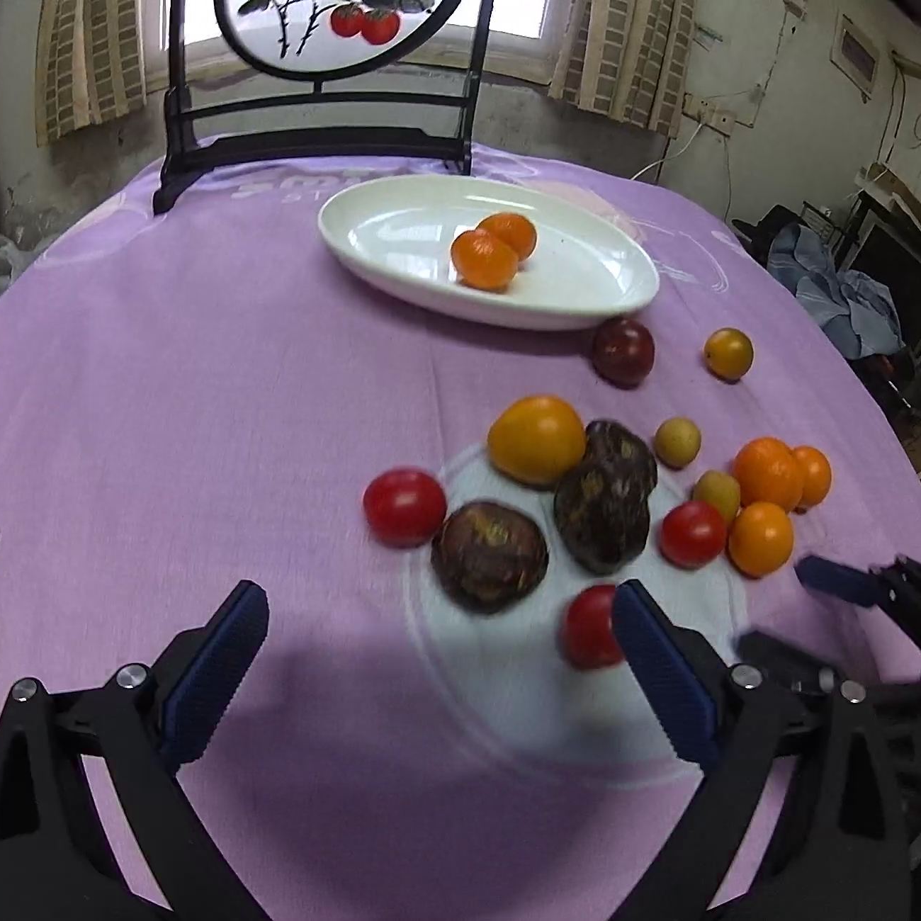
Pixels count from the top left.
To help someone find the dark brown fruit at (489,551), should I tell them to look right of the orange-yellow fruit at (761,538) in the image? No.
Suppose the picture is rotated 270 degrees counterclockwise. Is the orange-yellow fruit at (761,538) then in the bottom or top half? Bottom.
